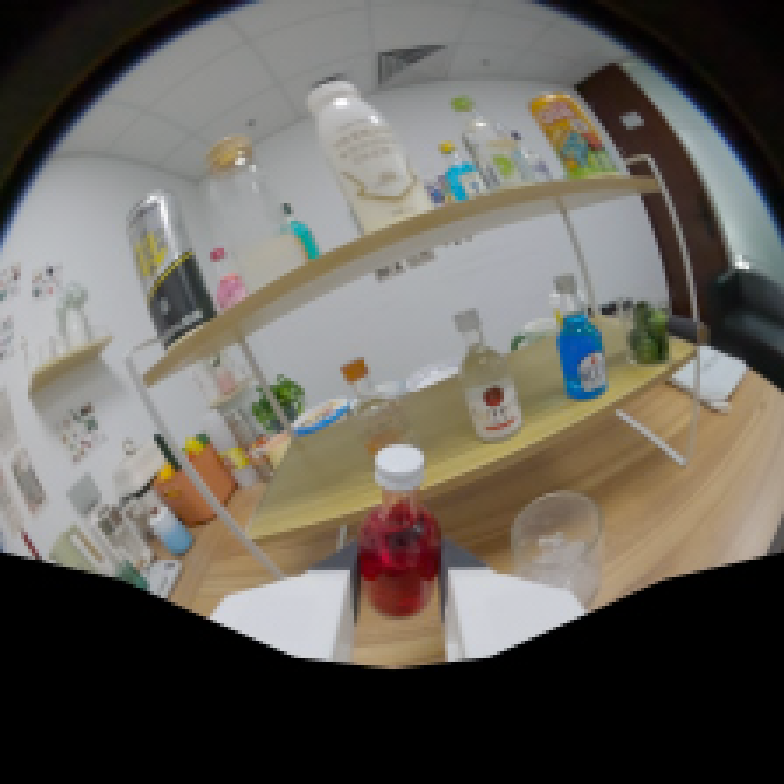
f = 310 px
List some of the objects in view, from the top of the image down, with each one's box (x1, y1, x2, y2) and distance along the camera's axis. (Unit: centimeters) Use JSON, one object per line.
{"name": "white bottle", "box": [308, 80, 434, 234], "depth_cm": 14.7}
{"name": "clear glass liquor bottle", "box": [452, 94, 525, 189], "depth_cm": 14.8}
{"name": "blue bottle", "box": [438, 140, 486, 200], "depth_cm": 24.0}
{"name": "black beverage can", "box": [126, 189, 217, 346], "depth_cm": 17.5}
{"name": "blue bottle", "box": [284, 203, 318, 259], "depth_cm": 26.9}
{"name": "blue bottle", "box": [556, 276, 609, 399], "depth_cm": 19.8}
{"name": "clear glass liquor bottle", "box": [455, 312, 522, 441], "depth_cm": 20.7}
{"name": "clear glass liquor bottle", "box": [340, 357, 413, 455], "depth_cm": 21.2}
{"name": "green potted plant", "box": [252, 374, 304, 434], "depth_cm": 140.0}
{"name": "white bottle", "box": [203, 410, 259, 486], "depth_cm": 67.9}
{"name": "orange container", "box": [154, 444, 238, 525], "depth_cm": 57.3}
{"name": "clear drinking glass", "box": [511, 490, 602, 609], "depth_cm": 19.7}

